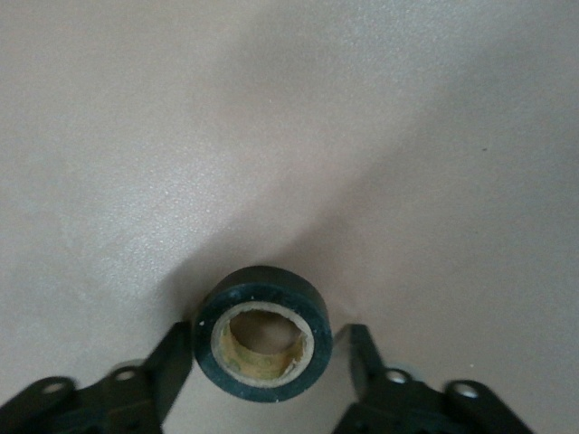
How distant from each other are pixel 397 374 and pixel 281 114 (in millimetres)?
98

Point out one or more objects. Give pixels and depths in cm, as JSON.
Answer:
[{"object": "tape roll", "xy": [263, 334], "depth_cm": 14.8}]

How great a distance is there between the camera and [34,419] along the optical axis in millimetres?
90

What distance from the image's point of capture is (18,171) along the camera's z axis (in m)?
0.14

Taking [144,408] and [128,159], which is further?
[128,159]

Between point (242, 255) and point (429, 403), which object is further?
point (242, 255)

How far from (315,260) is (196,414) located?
9.2cm

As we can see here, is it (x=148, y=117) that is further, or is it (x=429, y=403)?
(x=148, y=117)

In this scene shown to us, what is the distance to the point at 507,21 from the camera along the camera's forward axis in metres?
0.12

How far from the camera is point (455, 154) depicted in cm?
13.3

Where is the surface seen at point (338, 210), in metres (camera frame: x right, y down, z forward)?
(0.018, -0.004, 0.139)

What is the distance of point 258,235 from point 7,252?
10.4cm

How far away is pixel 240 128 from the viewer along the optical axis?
0.13 metres

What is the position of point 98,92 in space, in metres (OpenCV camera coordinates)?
(-0.072, -0.048, 0.130)

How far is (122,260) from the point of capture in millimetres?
144

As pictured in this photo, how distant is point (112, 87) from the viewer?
12.9cm

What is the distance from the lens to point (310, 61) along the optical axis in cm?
12.7

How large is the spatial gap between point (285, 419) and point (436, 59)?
0.537 ft
